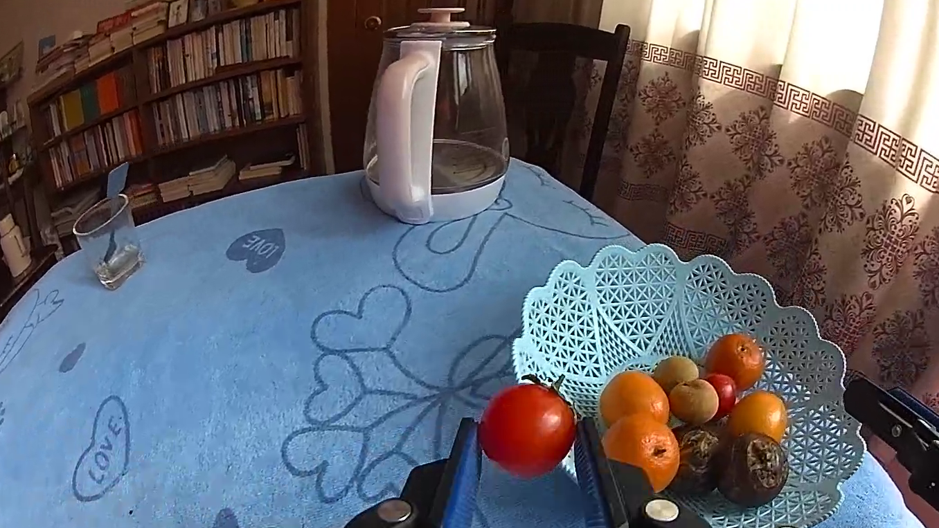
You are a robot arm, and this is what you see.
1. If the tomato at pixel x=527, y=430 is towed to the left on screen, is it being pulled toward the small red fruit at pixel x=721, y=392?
No
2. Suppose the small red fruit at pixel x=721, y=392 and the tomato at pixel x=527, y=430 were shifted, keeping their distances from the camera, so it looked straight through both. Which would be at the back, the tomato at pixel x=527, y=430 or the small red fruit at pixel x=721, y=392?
The small red fruit
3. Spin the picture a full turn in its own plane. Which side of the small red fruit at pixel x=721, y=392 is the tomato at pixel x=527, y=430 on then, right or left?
Left
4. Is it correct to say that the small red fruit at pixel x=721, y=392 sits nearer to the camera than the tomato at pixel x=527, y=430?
No
